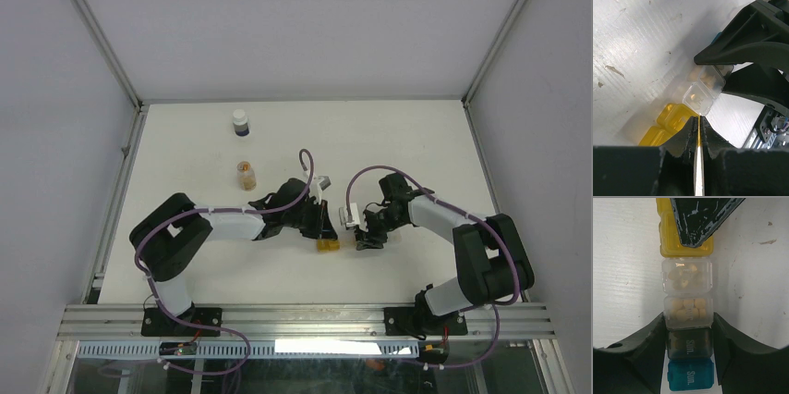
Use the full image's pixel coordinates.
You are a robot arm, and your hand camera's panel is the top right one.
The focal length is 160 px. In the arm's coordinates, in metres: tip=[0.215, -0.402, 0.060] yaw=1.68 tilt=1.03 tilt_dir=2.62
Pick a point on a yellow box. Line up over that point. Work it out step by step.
Yellow box: pixel (672, 116)
Going straight down, the gripper lands at: (686, 116)
Error right in the image: about -0.016 m
Error up in the image: about 0.001 m
Image right, in the arm's axes = (cos(yaw), sin(yaw)) = (cos(1.68), sin(1.68)) = (-0.109, 0.994)
Image up, in the arm's axes = (-sin(yaw), cos(yaw)) = (-0.994, -0.109)
Move = error right * image right + error up * image up = -0.016 * (-0.109, 0.994) + 0.001 * (-0.994, -0.109) = (0.001, -0.016) m
Target = tip + move = (0.215, -0.402) + (0.001, -0.016) = (0.216, -0.418) m
Distance to move = sqrt(0.001^2 + (-0.016)^2) = 0.016 m
Lined up before moving (within 0.02 m)? 0.016 < 0.02, so yes
